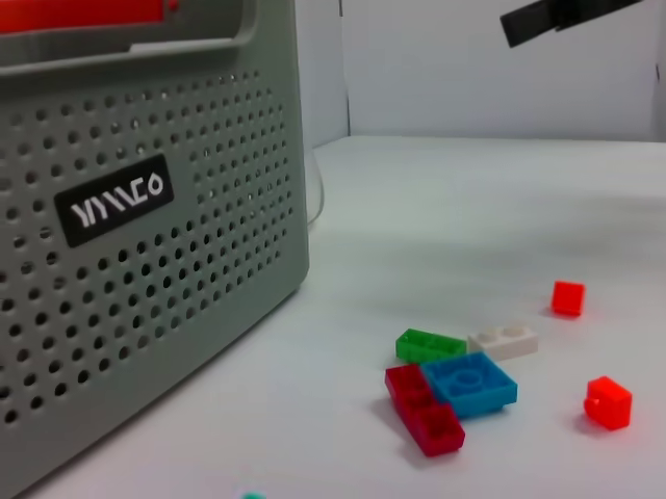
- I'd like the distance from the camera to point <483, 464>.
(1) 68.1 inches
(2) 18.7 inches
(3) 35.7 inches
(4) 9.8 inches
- (4) 9.8 inches
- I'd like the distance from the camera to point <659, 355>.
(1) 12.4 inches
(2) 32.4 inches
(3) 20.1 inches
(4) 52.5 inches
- (1) 12.4 inches
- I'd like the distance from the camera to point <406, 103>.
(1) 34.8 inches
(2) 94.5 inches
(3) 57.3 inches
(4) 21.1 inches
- (1) 34.8 inches
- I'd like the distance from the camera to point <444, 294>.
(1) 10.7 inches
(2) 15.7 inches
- (2) 15.7 inches
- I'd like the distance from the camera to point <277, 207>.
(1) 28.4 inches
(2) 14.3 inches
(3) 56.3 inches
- (2) 14.3 inches
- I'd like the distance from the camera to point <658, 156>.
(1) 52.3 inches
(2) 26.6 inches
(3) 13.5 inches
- (2) 26.6 inches
